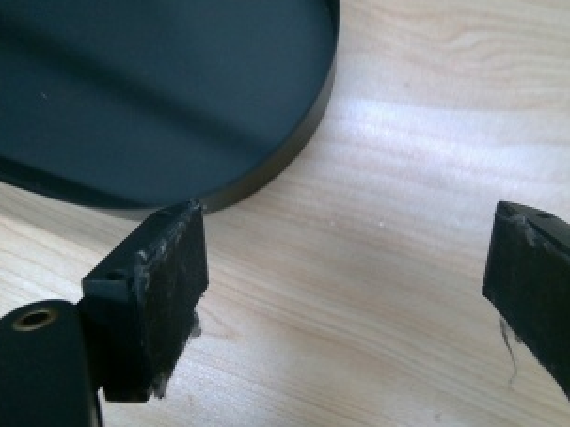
**Question:** Compare the depth of pixel (138, 362) and pixel (275, 367); which is closer to the camera?
**Answer:** pixel (138, 362)

**Question:** Estimate the distance between the camera and pixel (266, 211). (Unit: inches)
**Answer:** 6.8

**Question:** How much distance separates the camera from pixel (95, 224) (inches)?
**Answer:** 7.0

**Question:** Please give distance of pixel (138, 362) from pixel (95, 224). (Unit: inches)
**Answer:** 4.8

**Question:** How far does pixel (102, 230) lie from the point of view of this shot (inches)?
**Answer:** 7.0

**Question:** Compute the depth of pixel (557, 31) in camera coordinates. (Unit: inches)
**Answer:** 6.8

